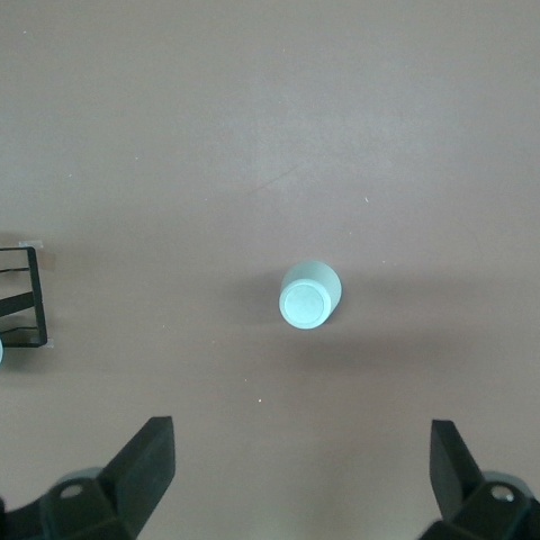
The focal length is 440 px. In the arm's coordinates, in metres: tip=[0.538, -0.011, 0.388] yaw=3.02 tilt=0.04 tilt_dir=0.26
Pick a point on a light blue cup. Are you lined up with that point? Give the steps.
Light blue cup: pixel (312, 289)
Where the gripper would land: (335, 282)
Offset right in the picture ≈ -0.023 m
Offset up in the picture ≈ 0.000 m
Picture right, in the arm's axes = (cos(yaw), sin(yaw)) = (cos(3.02), sin(3.02)) = (-0.993, 0.121)
Picture up, in the arm's axes = (-sin(yaw), cos(yaw)) = (-0.121, -0.993)
Move = offset right · picture right + offset up · picture up = -0.023 · (-0.993, 0.121) + 0.000 · (-0.121, -0.993) = (0.023, -0.003) m
Goal = tip + move = (0.538, -0.011) + (0.023, -0.003) = (0.561, -0.014) m
Length of the move = √(0.023² + (-0.003)²) = 0.023 m
Lined up (within 0.02 m)? 0.023 ≥ 0.02, so no
